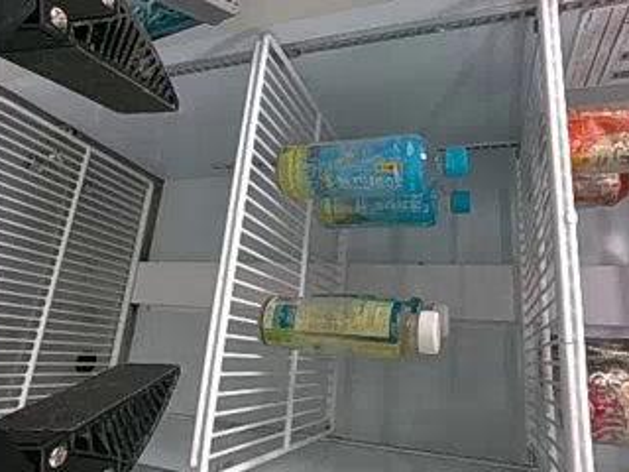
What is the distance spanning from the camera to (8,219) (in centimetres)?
71.3

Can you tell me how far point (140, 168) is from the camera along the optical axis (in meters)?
0.899

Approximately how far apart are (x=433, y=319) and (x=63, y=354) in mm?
688

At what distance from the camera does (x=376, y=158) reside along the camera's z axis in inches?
17.54

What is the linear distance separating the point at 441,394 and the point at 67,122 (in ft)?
2.476

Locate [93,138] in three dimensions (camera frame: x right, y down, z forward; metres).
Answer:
(-0.399, -0.176, 0.787)

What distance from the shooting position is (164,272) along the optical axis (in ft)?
2.791

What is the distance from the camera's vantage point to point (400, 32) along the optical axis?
45.7 cm

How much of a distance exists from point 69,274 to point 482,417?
72.4 cm

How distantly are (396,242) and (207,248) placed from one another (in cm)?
38.6

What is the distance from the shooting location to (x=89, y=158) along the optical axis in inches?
31.28

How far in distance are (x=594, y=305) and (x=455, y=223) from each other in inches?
9.06

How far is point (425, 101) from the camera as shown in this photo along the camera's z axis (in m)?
0.576

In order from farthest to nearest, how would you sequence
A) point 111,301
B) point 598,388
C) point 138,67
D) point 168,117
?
point 111,301, point 168,117, point 598,388, point 138,67

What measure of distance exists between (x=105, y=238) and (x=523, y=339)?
0.754 m

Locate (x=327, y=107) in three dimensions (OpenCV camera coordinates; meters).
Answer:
(0.019, -0.185, 0.611)

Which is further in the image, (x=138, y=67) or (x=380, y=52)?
(x=380, y=52)

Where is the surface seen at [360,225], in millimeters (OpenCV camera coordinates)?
(65, -15, 595)

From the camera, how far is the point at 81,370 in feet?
2.665

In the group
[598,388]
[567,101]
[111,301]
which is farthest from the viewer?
[111,301]

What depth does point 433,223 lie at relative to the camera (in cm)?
55.3

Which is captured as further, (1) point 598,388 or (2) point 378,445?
(2) point 378,445

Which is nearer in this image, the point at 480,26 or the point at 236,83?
the point at 480,26
